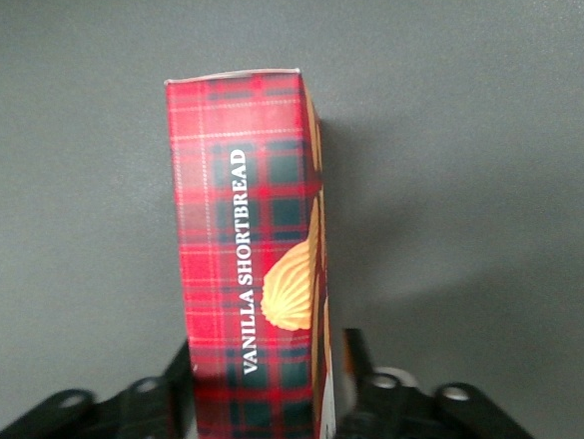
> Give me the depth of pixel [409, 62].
~20 cm
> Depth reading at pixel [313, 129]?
~15 cm
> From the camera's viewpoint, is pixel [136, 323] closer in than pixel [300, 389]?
no
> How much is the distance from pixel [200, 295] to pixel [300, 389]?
~4 cm
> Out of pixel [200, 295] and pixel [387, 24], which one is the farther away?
pixel [387, 24]
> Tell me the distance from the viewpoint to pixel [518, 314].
~20 cm
